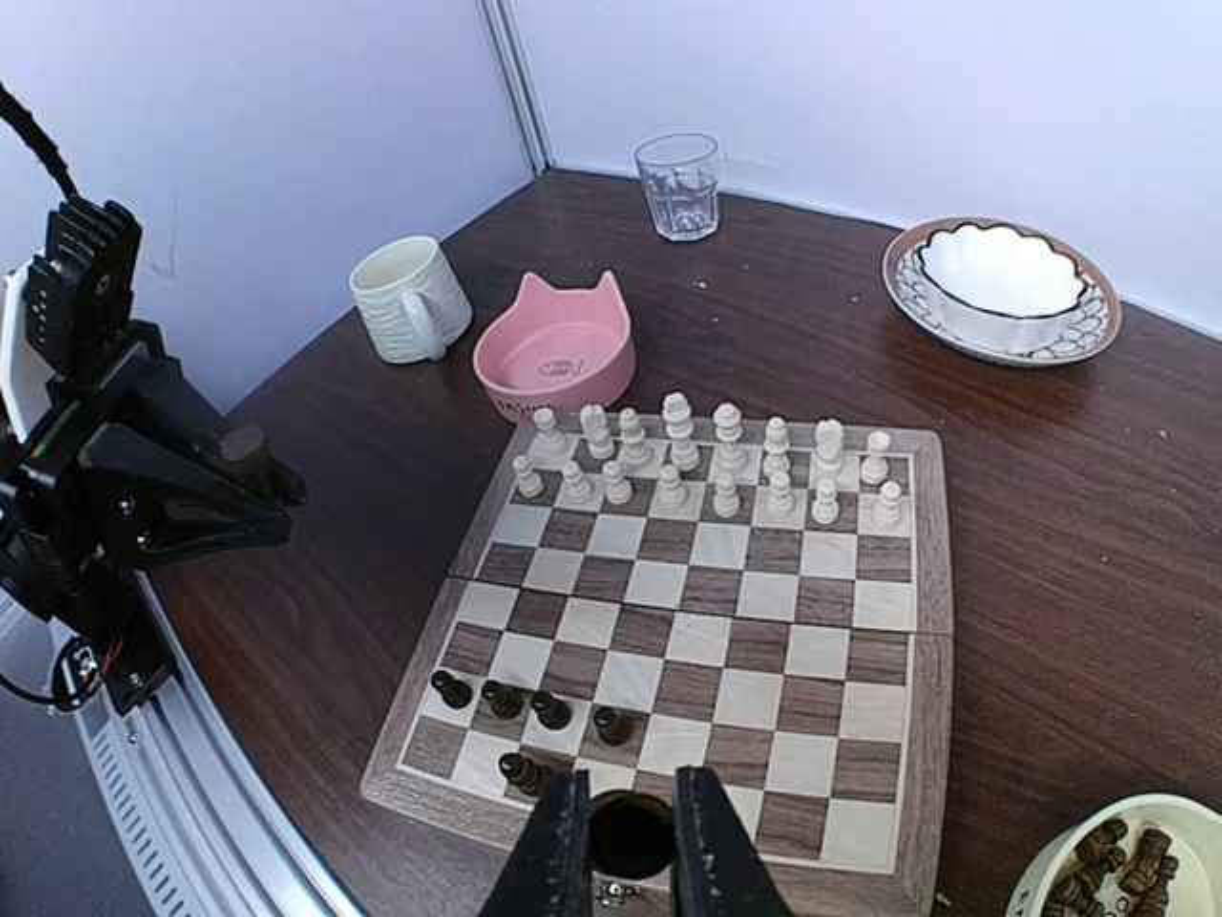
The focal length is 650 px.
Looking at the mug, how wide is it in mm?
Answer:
Something like 93mm.
